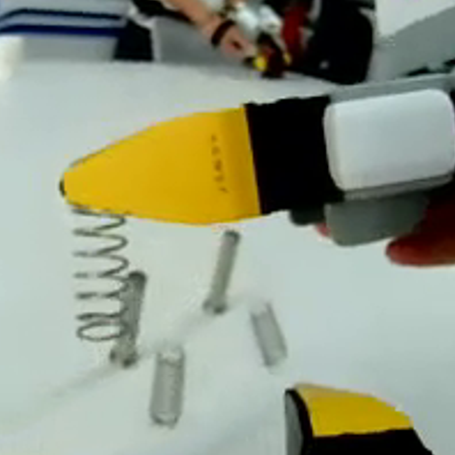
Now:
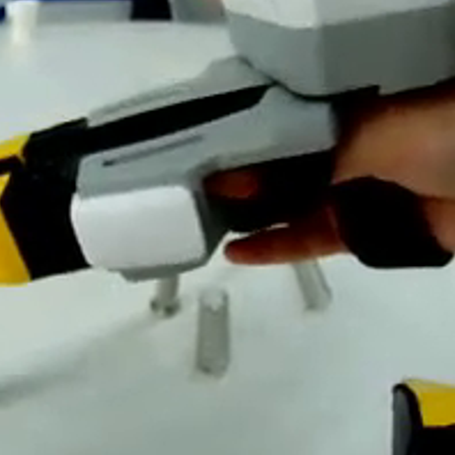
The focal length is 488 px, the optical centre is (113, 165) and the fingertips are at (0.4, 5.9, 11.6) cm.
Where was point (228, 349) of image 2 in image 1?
[183, 401]
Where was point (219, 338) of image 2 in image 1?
[175, 390]
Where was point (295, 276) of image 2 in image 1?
[252, 333]
